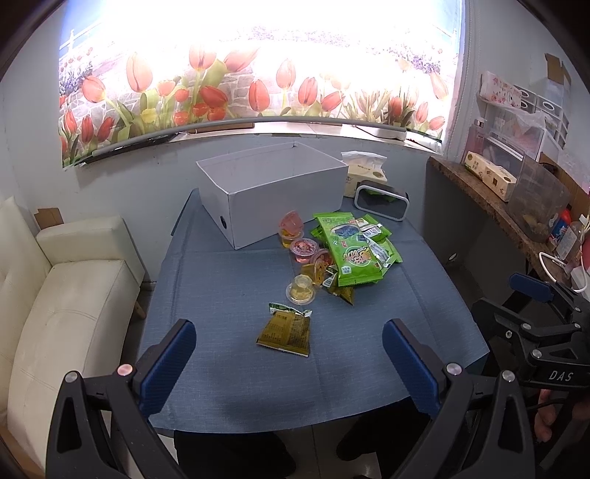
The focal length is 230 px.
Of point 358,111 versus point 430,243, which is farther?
point 430,243

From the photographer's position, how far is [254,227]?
1.370 feet

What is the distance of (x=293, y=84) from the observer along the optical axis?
518 millimetres

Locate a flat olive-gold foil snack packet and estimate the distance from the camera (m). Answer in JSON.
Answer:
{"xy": [285, 330], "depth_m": 0.291}

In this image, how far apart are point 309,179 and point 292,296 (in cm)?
22.8

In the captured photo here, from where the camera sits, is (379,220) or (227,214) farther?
(379,220)

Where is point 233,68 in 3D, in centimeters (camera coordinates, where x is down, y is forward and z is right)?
(-51.0, 44.9, -15.9)

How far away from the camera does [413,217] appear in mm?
917

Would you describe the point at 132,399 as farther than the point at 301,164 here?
No

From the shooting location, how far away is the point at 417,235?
0.493 metres

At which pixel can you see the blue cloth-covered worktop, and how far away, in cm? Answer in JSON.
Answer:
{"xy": [228, 287], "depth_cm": 35.8}

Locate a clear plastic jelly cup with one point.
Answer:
(300,291)

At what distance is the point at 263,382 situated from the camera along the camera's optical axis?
253 millimetres

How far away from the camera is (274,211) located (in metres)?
0.424

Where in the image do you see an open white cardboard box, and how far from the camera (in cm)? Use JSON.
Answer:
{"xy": [271, 195], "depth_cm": 39.6}

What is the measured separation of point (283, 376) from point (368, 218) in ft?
1.216

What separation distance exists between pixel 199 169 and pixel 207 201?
0.248ft

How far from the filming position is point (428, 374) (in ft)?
0.208

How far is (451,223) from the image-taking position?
0.970 metres

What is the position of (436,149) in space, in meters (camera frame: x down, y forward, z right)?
(-0.437, 0.722, 0.597)

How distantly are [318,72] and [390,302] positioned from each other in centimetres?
63.4
